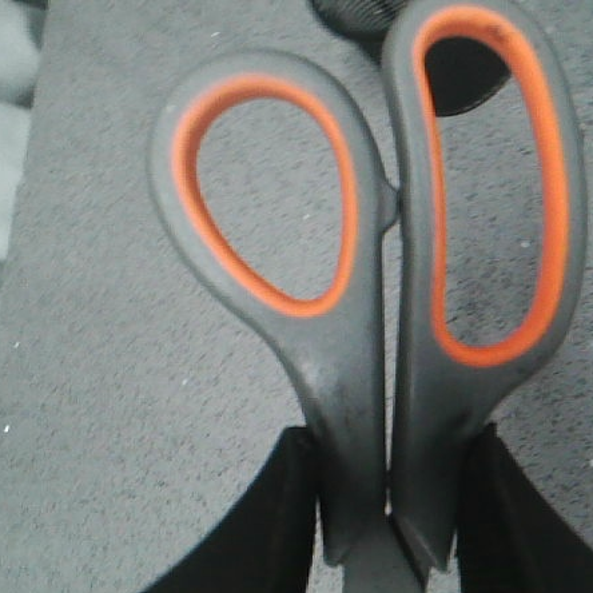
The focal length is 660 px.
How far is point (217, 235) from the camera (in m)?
0.11
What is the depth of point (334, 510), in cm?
11.2
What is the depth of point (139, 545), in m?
0.42
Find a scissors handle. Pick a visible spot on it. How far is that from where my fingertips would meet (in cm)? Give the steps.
Where the fingertips would meet: at (391, 481), depth ≈ 11.6 cm
Scissors handle: at (453, 381), depth ≈ 11.0 cm
Forward = object depth − fingertip depth = 11.0 − 11.6 = -0.6 cm
Right of the fingertips ≈ 1.0 cm
Down from the fingertips ≈ -1.8 cm
Distance = √(forward² + right² + down²) = √((-0.6)² + 1.0² + (-1.8)²) = 2.1 cm
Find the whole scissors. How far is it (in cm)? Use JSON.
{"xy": [326, 339], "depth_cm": 11.1}
